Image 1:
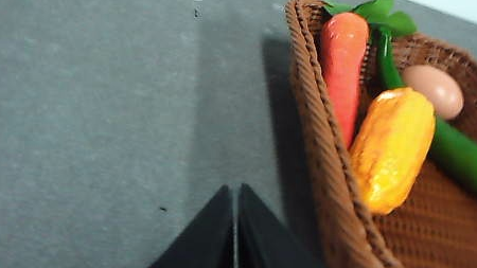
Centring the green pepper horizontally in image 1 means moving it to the left.
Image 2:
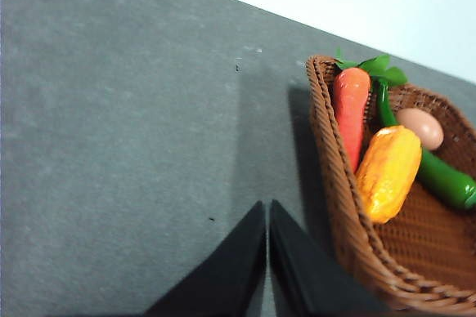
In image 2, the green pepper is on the right.
